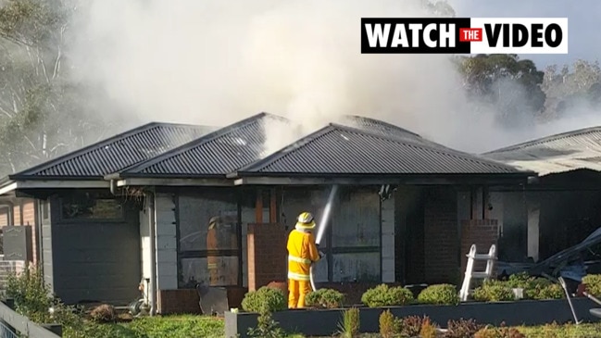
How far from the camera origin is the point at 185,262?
14812 millimetres

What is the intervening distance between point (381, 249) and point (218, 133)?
14.4ft

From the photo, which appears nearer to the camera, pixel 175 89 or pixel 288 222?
pixel 288 222

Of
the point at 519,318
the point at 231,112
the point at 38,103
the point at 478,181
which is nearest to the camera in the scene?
the point at 519,318

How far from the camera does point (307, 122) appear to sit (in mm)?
17938

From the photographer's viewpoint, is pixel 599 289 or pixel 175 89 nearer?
pixel 599 289

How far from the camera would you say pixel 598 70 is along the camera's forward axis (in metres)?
60.0

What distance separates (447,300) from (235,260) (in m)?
4.52

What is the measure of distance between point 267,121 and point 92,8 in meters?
20.4

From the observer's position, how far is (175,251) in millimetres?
14734

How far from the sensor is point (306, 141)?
15.5 m

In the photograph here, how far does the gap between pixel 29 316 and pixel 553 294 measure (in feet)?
26.8

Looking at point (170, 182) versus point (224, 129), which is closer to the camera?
point (170, 182)

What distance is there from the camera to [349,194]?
50.1ft

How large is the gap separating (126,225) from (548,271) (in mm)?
9040

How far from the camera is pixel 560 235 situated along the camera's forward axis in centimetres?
1903

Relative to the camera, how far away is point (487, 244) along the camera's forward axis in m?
15.6

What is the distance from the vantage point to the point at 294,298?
13.0 m

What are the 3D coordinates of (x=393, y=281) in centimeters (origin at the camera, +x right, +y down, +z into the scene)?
(180, 219, 1531)

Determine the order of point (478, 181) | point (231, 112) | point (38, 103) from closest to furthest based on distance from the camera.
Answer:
1. point (478, 181)
2. point (231, 112)
3. point (38, 103)

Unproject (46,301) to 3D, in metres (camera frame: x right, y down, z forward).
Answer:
(-3.90, 2.03, 12.13)

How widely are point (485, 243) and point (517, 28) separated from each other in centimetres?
1060

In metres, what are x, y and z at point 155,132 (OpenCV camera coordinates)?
(-3.37, -0.84, 18.33)
